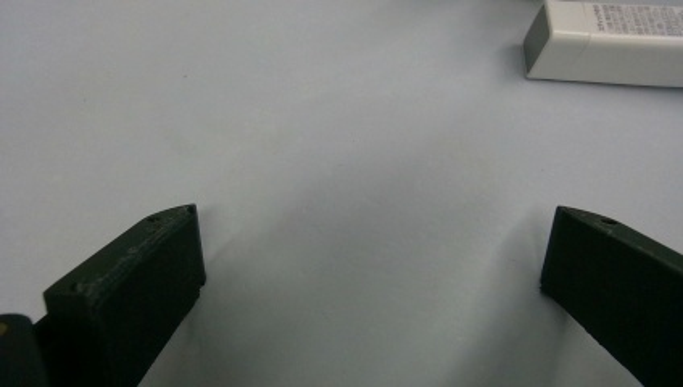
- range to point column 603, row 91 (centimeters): 12.6
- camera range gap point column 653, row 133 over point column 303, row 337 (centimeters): 2.7
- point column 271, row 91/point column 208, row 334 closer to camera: point column 208, row 334
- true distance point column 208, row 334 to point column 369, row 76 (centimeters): 10.1
